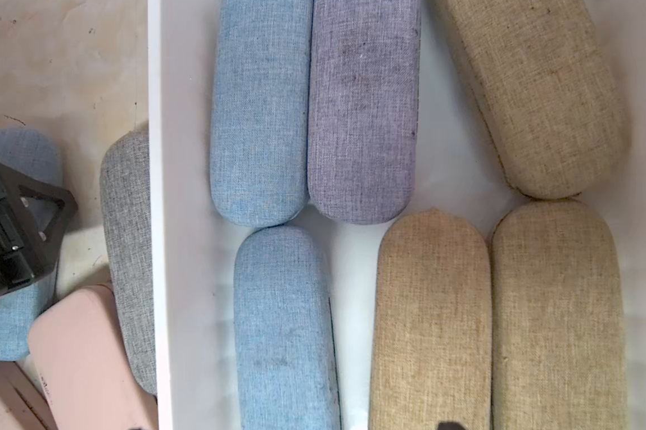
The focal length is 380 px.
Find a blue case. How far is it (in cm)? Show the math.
Position in the image: (288, 379)
Endpoints: (237, 381), (335, 371)
Size in pixels = √((335 - 237)² + (381 - 371)²) = 99 px
True size ≈ 5.9 cm
Distance from the camera = focal length · true size / size in pixels = 380 · 5.9 / 99 = 22.6 cm
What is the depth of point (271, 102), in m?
0.224
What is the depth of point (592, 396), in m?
0.186
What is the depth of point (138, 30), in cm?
29.6
